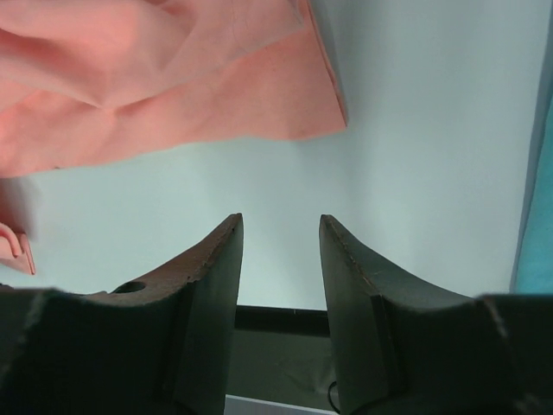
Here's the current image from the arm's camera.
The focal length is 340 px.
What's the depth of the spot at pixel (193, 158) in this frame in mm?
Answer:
Looks like 238 millimetres.
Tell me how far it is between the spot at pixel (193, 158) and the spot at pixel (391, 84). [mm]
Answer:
They're about 137 millimetres apart.
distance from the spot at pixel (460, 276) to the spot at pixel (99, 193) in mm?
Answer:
Roughly 286 millimetres in a straight line.
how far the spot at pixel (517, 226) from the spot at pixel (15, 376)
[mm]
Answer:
My estimate is 237 millimetres.
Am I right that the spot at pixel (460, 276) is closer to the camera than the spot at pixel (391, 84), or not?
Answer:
No
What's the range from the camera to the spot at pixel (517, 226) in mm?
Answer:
I'd say 200 millimetres.
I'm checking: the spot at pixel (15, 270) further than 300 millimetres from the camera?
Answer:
Yes
